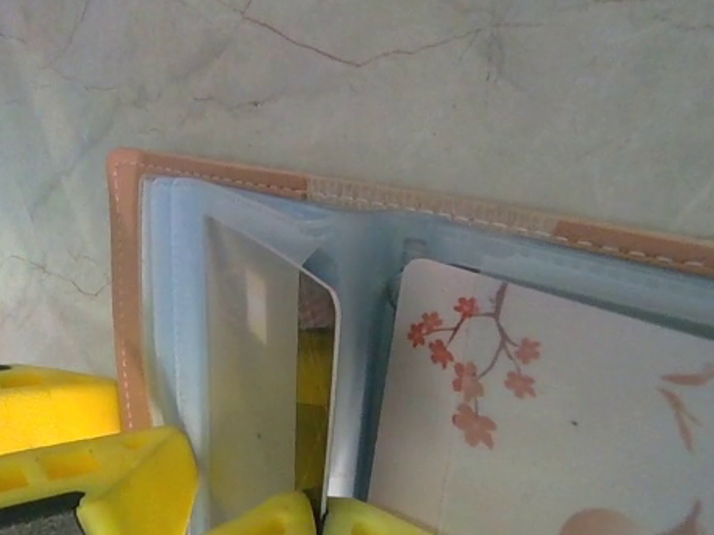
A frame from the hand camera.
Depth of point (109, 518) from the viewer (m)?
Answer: approx. 0.099m
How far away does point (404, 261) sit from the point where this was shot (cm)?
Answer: approx. 9.3cm
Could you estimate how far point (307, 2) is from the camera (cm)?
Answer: approx. 10.6cm
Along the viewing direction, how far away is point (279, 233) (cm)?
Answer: approx. 10.4cm
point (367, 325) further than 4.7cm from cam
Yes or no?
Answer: yes
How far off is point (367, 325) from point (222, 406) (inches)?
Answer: approx. 1.8in
